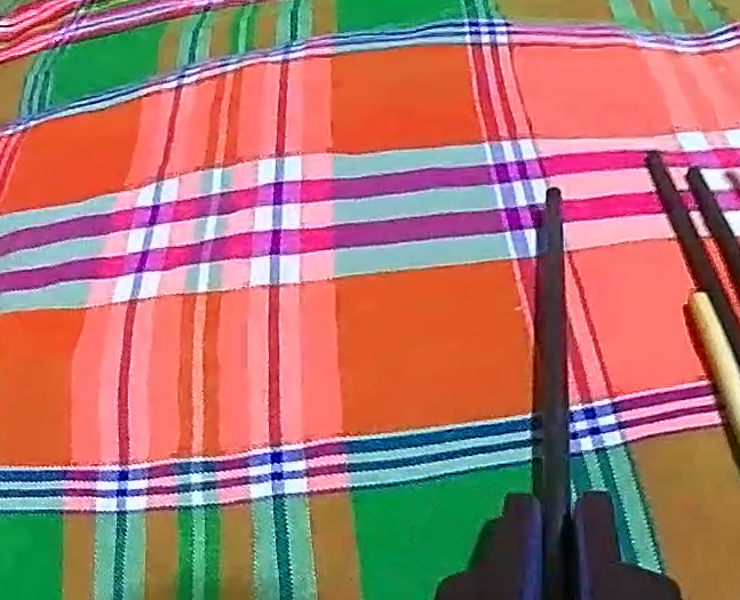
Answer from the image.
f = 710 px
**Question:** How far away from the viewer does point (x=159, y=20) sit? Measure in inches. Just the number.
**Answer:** 9.9

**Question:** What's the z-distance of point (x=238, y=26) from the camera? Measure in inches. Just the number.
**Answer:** 9.4

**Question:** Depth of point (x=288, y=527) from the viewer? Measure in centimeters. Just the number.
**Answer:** 13.2

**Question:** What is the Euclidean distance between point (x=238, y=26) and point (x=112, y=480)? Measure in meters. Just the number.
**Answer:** 0.165

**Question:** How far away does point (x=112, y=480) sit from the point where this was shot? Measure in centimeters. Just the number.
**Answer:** 14.1

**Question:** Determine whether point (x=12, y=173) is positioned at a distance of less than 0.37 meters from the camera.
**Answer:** Yes

